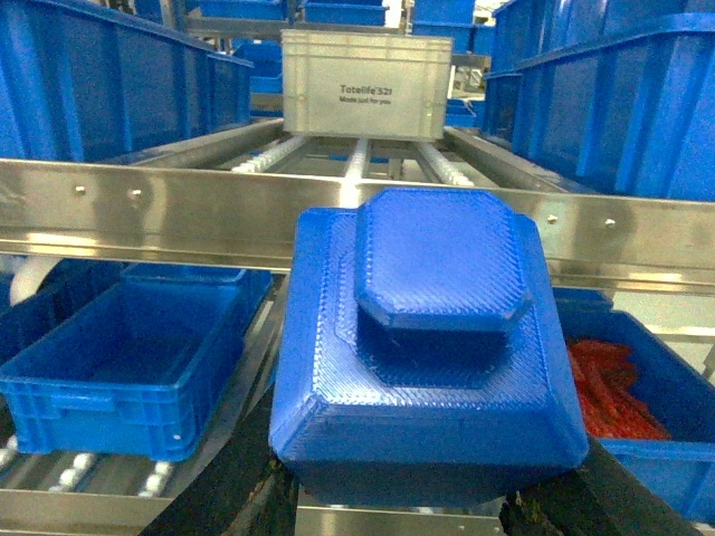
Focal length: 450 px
(1) What's the distance from my viewpoint to the surface at (x=549, y=500)?
Solution: That's 68 millimeters.
(2) does the surface at (x=344, y=333) sit closer to the lens than the surface at (x=49, y=270) does
Solution: yes
(3) Quick one: depth of the surface at (x=430, y=251)?
Solution: Around 64 millimeters.
(4) Estimate the camera's range to the surface at (x=25, y=413).
Solution: That's 765 millimeters.
